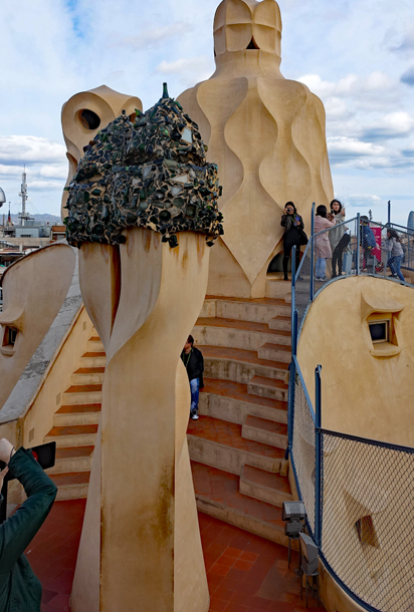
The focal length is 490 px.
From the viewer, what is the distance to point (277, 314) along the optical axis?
912 centimetres

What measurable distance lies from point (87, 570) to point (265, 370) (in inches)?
165

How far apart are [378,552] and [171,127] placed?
5799 millimetres

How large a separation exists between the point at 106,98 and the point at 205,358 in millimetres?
7699

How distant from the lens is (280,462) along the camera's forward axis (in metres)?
6.24

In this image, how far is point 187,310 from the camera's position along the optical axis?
394 centimetres

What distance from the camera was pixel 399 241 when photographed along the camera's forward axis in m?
10.2

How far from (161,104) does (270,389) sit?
4.65 meters

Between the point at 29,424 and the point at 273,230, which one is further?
the point at 273,230

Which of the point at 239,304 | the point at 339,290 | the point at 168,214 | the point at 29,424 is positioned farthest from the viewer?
the point at 239,304

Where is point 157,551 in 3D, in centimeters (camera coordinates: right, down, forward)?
(-39, 194, 388)

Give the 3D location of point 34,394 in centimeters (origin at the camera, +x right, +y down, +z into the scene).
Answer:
(-234, 120, 665)

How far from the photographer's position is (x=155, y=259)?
367 cm

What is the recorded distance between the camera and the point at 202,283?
4.12 metres

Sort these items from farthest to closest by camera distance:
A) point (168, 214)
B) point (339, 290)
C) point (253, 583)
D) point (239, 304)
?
point (239, 304) > point (339, 290) > point (253, 583) > point (168, 214)

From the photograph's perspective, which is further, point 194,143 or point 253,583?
point 253,583

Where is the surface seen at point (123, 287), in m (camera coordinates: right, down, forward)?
(-0.68, -0.15, 3.93)

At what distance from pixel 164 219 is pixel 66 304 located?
5.33 meters

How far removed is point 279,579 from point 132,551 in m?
1.88

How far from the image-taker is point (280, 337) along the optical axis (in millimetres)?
8184

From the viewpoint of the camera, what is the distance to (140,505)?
12.8 feet

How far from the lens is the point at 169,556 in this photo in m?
3.87

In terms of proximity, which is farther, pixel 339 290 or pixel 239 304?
pixel 239 304
